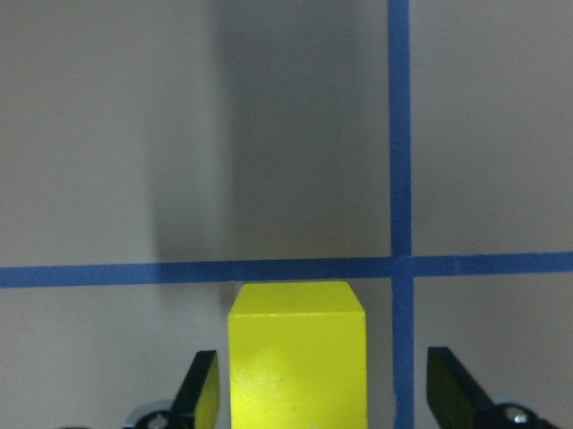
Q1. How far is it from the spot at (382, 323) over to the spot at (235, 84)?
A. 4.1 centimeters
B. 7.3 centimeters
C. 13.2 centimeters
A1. C

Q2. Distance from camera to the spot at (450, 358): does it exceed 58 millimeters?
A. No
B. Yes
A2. B

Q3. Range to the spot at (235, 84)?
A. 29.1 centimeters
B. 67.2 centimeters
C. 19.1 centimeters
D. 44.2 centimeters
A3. C

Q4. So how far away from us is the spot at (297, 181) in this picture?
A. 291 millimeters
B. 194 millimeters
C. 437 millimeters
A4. B

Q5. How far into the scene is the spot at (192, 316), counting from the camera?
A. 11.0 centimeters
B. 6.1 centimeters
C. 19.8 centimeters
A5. C

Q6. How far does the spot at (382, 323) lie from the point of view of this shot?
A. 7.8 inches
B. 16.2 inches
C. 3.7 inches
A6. A

